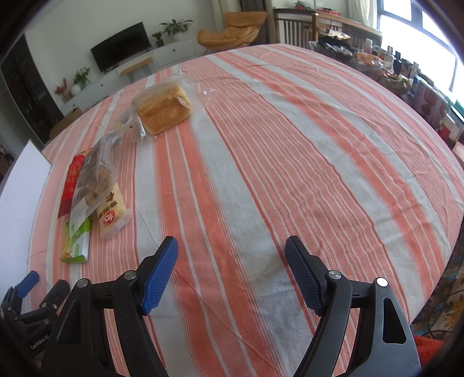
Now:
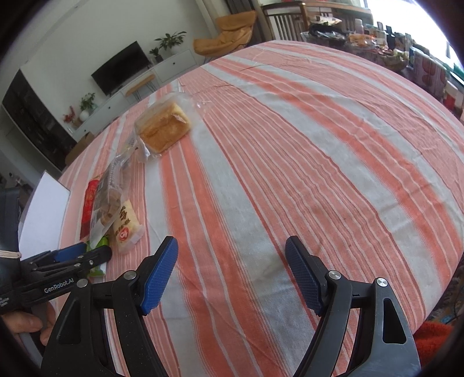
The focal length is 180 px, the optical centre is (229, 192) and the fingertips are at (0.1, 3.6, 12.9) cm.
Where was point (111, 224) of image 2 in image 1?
[97, 205]
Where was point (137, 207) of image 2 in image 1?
[125, 189]
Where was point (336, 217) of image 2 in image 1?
[336, 223]
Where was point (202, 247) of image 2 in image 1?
[197, 240]
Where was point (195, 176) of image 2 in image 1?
[194, 165]
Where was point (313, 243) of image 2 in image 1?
[313, 246]
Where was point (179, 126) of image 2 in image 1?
[179, 110]
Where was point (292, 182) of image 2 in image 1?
[296, 183]
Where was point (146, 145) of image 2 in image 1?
[143, 124]
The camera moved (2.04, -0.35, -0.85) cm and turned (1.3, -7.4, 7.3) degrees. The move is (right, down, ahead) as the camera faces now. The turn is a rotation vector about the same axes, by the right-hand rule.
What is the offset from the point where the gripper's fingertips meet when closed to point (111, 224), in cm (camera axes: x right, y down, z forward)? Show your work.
Match in image 1: (97, 205)
Lens distortion: too large to triangulate
Depth by eye ~ 15.6 cm
Right of the camera ~ -12.3 cm
Down from the camera ~ 3.3 cm
From the fingertips = (right, down, depth) - fingertips = (-12.3, 3.3, 15.6) - (0.1, 3.6, 12.9) = (-12.4, -0.3, 2.7) cm
Between the fingers? no
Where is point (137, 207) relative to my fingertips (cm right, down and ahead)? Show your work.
Match in image 1: (125, 189)
Lens distortion: too large to triangulate
Depth by eye ~ 19.8 cm
Right of the camera ~ -11.1 cm
Down from the camera ~ 1.8 cm
From the fingertips = (right, down, depth) - fingertips = (-11.1, 1.8, 19.8) - (0.1, 3.6, 12.9) = (-11.2, -1.8, 6.9) cm
Between the fingers? no
